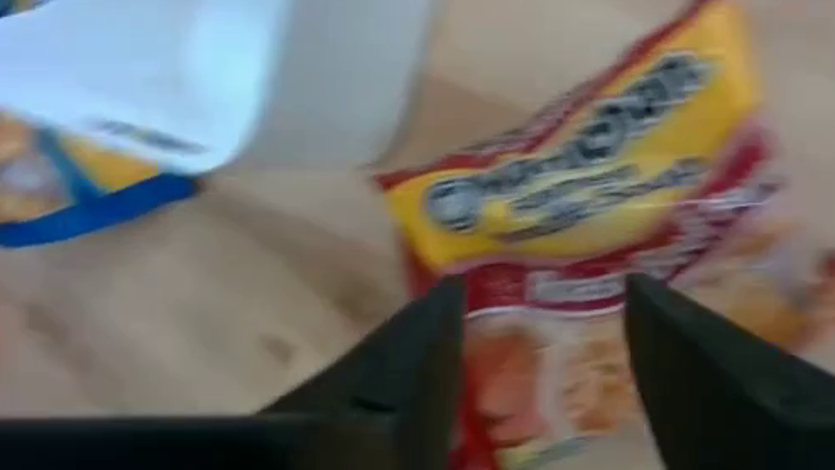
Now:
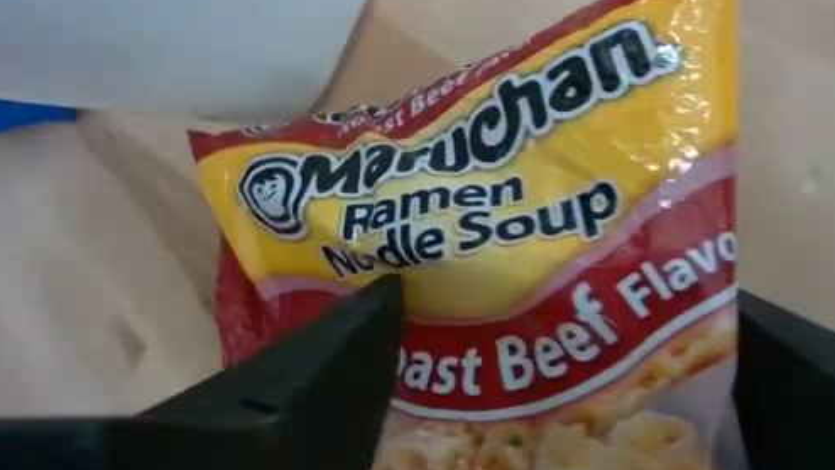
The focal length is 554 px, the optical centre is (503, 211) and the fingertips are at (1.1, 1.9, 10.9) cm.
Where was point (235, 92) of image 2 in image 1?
[358, 145]
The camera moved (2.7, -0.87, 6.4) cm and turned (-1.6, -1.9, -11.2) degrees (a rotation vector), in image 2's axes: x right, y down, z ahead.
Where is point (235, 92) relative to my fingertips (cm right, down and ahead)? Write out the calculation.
Match in image 1: (358, 145)
Lens distortion: small
With the camera's turn undone = (358, 145) rotated by (1.6, 1.9, 11.2) degrees = (394, 105)
Disparity in x = 394 - 235 = 159 px
Pixels from centre = 394 - 503 = -109 px
Depth = (focal length × move right - pixels from centre × move ahead) / disparity = (554 × 2.7 - (-109) × 6.4) / 159 = (1495.8 - (-697.6)) / 159 = 2193.4 / 159 = 13.8 cm
Right of the camera = (x - centre x) × depth / focal length = (235 - 503) × 13.8 / 554 = -6.7 cm
Down from the camera = (y - centre y) × depth / focal length = (92 - 211) × 13.8 / 554 = -3.0 cm
From the fingertips = (right, down, depth) - fingertips = (-6.7, -3.0, 13.8) - (1.1, 1.9, 10.9) = (-7.8, -4.9, 2.9) cm
Between the fingers? no
